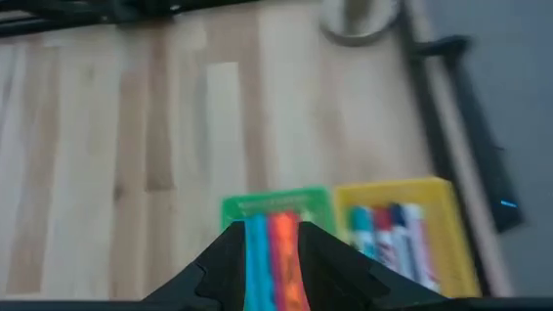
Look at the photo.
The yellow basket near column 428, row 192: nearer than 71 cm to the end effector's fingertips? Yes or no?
Yes
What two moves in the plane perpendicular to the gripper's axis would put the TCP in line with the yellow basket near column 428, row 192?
Right by 18.4 cm and down by 7.4 cm
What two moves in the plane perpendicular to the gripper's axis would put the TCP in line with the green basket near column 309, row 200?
Right by 6.3 cm and down by 9.0 cm
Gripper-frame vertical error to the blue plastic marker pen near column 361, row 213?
Down by 10.1 cm
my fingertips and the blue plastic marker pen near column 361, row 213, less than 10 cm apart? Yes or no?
No
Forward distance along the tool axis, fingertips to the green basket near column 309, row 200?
22.2 cm
